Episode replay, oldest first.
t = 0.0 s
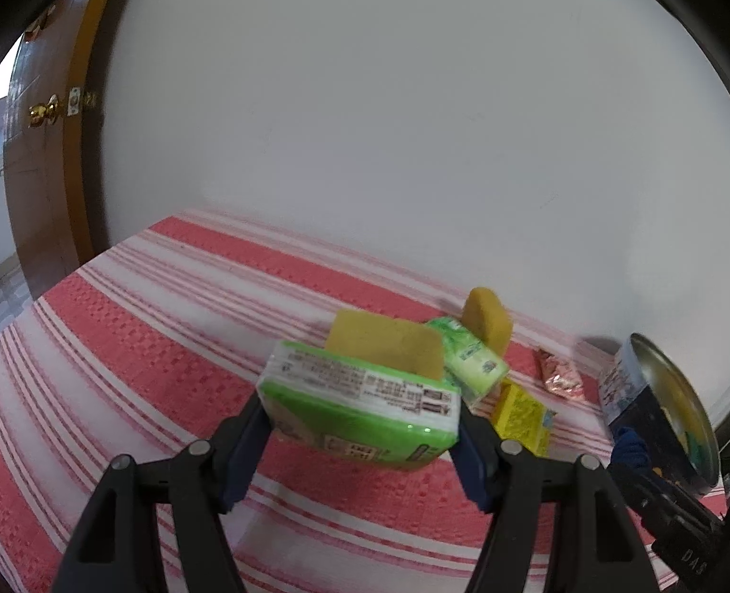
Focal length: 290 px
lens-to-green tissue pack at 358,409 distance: 8.4 centimeters
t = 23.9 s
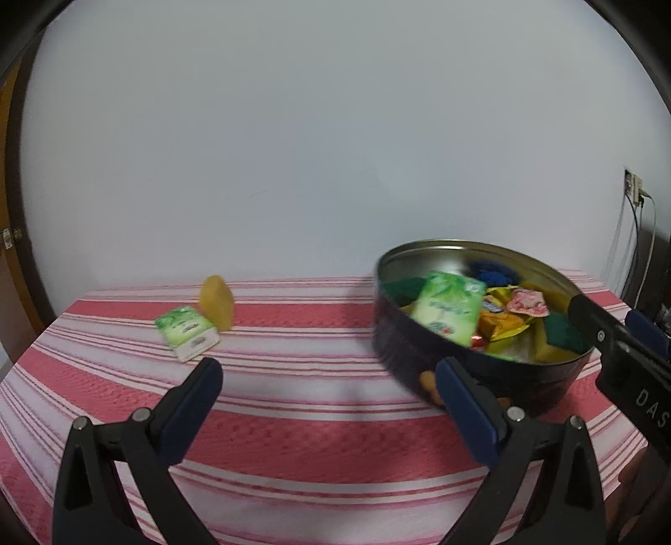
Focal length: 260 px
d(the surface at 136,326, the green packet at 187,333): 13.7 centimeters
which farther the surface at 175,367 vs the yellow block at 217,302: The yellow block at 217,302
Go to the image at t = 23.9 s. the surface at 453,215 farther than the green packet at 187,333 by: 12.4 centimeters
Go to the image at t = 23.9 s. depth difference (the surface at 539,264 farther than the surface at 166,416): 20.6 centimeters
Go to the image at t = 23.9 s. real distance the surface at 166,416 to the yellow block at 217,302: 21.5 centimeters
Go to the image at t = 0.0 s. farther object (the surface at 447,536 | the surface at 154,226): The surface at 154,226
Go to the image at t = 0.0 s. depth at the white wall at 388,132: 29.1 centimeters
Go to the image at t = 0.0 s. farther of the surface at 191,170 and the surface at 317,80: The surface at 191,170
